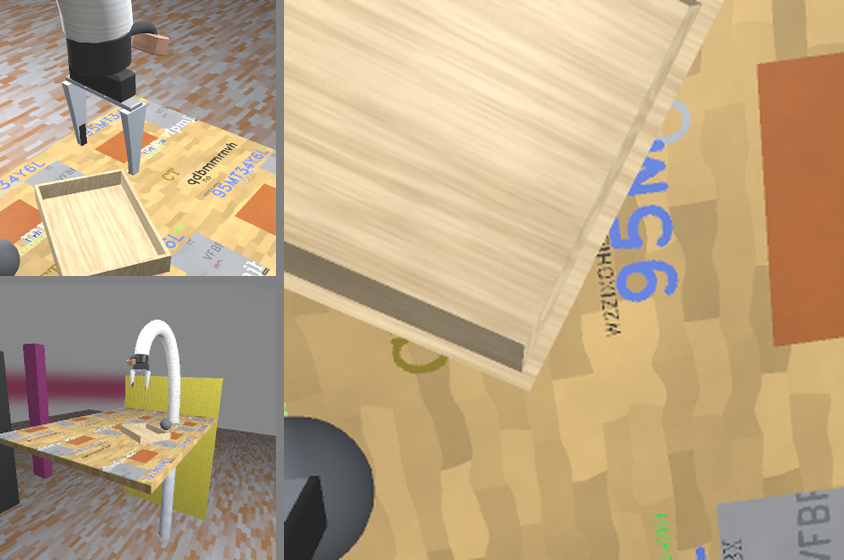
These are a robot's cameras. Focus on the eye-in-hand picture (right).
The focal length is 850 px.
Depth-wise, how much farther is the surface at 581,540 than the ball at 297,458 in m?
Around 0.070 meters
Please report the distance between the lens and the surface at 458,300. Use m.
Around 0.365 meters
Using depth, how far is the tray at 357,96 from the ball at 297,458 in m?
Around 0.144 meters
